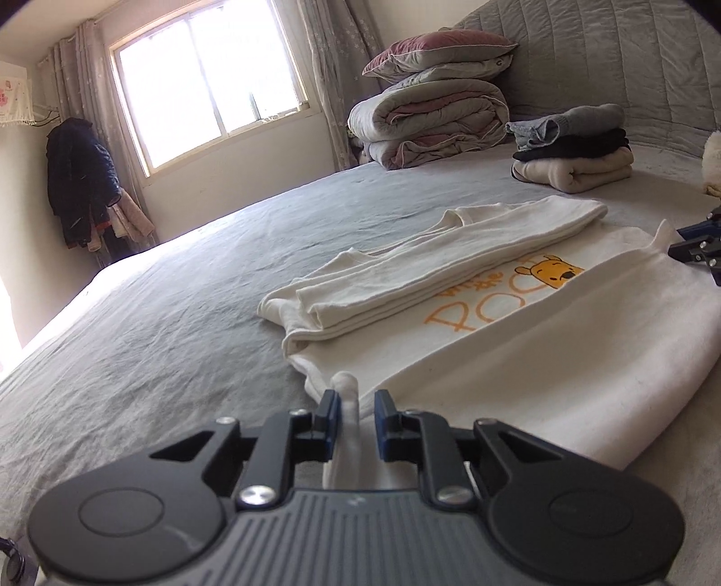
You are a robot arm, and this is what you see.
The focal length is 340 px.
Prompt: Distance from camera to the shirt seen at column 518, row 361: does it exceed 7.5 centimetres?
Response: Yes

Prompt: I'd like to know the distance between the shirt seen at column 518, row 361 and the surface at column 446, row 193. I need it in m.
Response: 0.474 metres

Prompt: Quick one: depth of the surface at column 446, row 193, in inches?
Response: 22.1 inches

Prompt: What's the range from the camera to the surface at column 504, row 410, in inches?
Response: 5.7 inches

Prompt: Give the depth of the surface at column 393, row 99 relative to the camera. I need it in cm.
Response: 90.8 centimetres

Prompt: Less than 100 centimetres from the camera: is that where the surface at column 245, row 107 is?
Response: No

